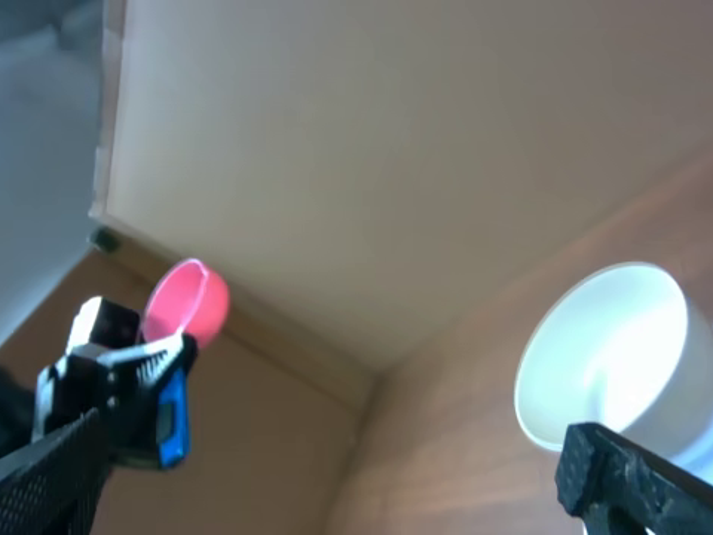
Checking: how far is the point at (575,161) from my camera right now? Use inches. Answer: 25.2 in.
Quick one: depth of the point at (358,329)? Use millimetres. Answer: About 1093 mm.
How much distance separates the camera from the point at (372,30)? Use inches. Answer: I'd estimate 24.0 in.
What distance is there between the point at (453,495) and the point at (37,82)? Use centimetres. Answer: Roughly 304.5 cm in a straight line.
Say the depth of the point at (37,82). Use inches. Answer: The depth is 102.5 in.
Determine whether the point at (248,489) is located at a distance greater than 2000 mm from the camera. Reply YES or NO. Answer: NO
